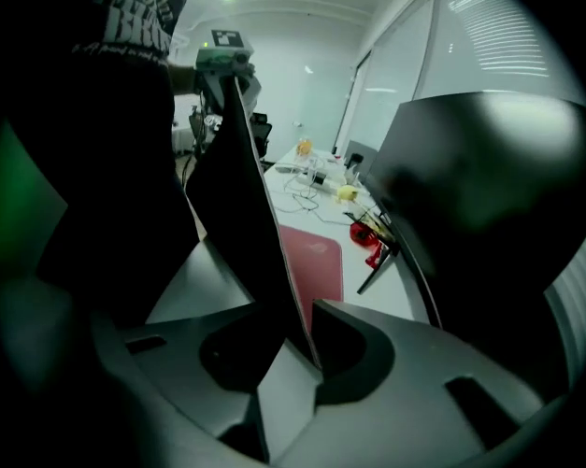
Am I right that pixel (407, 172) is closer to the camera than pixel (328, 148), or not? yep
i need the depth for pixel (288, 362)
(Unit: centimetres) 16.8
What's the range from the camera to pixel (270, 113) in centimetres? 243.5
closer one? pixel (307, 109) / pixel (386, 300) pixel (386, 300)
